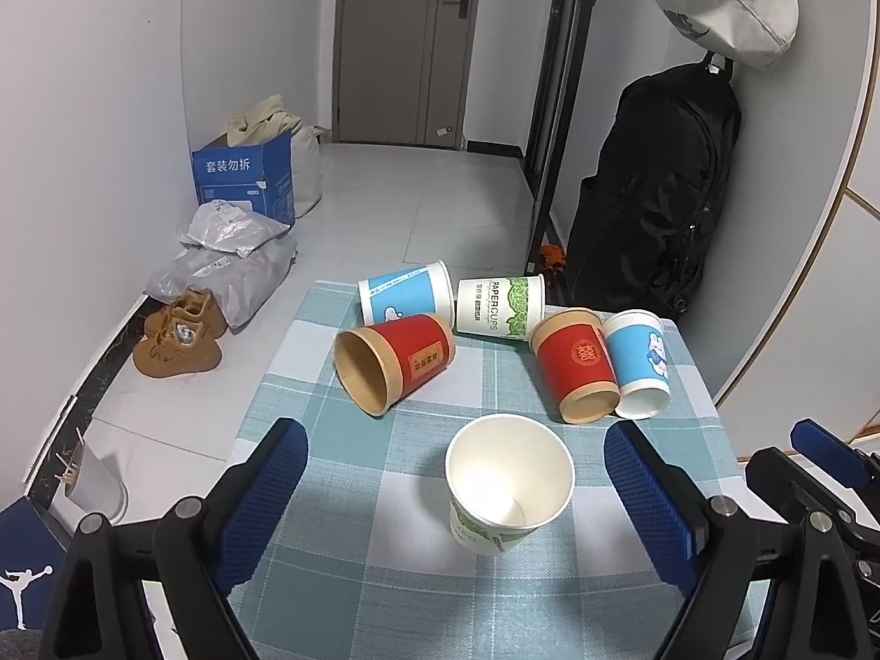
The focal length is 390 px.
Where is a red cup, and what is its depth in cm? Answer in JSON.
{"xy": [395, 361], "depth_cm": 27.9}
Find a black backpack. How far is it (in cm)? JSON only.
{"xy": [653, 192], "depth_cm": 46.2}
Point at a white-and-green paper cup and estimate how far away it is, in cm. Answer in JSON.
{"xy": [510, 486], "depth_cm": 24.8}
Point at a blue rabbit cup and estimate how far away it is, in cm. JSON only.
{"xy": [637, 365], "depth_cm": 30.8}
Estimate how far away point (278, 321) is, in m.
0.998
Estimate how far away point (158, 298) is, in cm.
87.6
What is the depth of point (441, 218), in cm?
156.9
